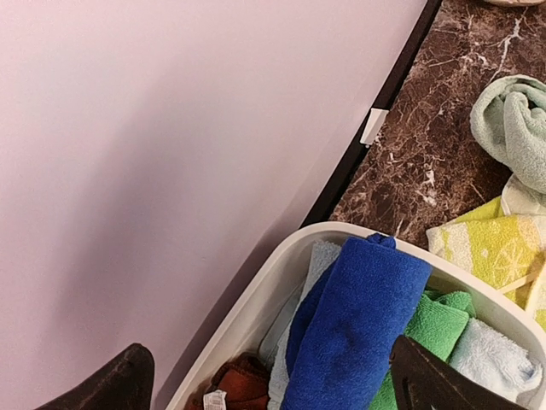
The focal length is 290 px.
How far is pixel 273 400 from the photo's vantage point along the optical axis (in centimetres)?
22.8

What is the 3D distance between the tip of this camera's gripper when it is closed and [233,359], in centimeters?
21.6

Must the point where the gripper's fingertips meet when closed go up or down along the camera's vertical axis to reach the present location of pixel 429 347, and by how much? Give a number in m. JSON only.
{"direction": "down", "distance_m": 0.045}

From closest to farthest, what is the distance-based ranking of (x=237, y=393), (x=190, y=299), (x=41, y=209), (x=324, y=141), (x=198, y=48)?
(x=41, y=209)
(x=198, y=48)
(x=237, y=393)
(x=190, y=299)
(x=324, y=141)

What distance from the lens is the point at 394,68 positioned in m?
0.38

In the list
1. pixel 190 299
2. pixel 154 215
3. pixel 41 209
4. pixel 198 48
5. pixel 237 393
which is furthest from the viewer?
pixel 190 299

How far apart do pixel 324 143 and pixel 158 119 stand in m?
0.21

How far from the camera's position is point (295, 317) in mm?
227

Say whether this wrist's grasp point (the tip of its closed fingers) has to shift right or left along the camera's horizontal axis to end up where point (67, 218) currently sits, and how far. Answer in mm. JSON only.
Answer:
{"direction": "left", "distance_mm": 132}

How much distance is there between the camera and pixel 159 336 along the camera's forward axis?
0.27 meters

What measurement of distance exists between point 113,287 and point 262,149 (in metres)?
0.18

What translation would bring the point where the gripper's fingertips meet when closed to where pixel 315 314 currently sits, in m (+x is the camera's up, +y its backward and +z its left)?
(-0.023, -0.104, -0.033)

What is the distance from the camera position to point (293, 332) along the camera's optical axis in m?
0.22

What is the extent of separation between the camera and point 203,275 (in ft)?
0.91

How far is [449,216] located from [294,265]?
0.569 feet

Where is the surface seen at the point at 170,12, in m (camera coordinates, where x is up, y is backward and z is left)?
(0.125, -0.154, 0.062)

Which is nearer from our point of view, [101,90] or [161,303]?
[101,90]

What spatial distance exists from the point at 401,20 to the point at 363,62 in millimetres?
135

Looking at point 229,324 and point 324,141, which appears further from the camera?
point 324,141

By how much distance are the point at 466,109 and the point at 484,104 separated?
75mm

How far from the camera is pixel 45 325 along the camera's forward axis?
0.17 meters

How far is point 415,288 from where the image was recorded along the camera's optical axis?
0.16 meters

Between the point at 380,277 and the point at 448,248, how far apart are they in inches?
5.09

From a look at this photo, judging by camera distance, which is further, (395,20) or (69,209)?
(395,20)

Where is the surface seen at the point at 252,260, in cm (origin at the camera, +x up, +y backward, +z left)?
(-6.0, -32.2, 1.5)

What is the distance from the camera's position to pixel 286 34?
226mm

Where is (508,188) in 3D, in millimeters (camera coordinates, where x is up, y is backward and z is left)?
(18, -230, -250)
